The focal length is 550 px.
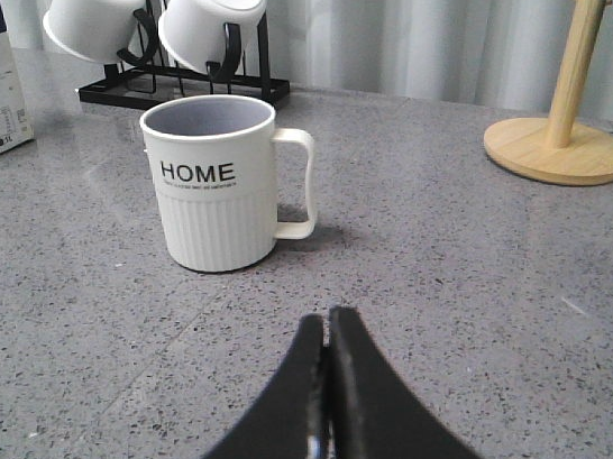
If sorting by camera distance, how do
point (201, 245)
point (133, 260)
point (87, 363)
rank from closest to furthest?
point (87, 363) → point (201, 245) → point (133, 260)

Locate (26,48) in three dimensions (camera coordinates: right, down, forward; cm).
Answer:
(-44.6, -28.8, 88.6)

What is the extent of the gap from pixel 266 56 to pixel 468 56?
0.27m

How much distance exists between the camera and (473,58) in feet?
2.28

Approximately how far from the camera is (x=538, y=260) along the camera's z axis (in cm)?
37.5

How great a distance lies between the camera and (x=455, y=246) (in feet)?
1.28

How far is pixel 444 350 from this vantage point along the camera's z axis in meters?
0.30

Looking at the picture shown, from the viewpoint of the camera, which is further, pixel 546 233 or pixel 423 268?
pixel 546 233

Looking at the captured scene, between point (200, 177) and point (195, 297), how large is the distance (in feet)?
0.24

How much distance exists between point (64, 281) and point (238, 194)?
0.13 m

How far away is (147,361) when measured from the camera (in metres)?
0.30

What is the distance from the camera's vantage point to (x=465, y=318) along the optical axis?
32.6cm

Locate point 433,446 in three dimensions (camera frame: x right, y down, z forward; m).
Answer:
(0.015, 0.026, 0.068)

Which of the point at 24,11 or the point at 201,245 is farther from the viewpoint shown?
the point at 24,11

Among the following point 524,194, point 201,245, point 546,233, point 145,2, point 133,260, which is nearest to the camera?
point 201,245

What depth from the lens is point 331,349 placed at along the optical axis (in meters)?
0.10

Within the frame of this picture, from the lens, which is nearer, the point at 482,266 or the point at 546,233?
the point at 482,266

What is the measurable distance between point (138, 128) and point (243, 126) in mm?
252

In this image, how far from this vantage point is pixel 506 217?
1.396 ft

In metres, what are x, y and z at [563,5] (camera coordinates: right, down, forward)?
(0.279, -0.244, 0.587)

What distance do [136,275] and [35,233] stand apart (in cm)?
10.0

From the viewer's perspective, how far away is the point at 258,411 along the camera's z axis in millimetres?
79

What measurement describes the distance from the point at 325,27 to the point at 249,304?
1.552 ft
